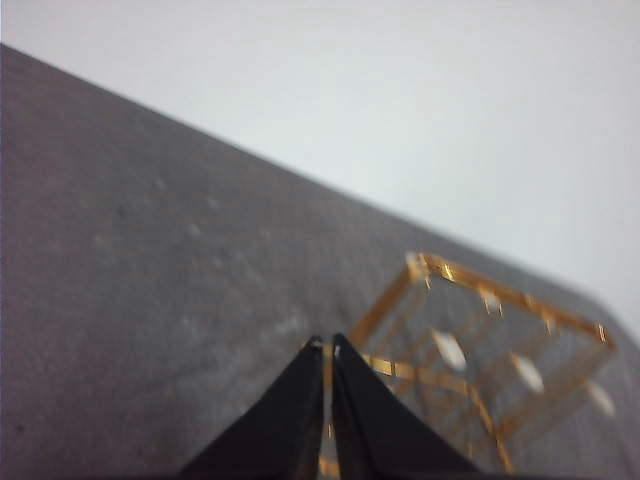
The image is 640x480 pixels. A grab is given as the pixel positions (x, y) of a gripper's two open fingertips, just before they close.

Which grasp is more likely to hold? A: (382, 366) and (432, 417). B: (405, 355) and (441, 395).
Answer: B

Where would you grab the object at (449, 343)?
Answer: [[401, 350], [448, 398]]

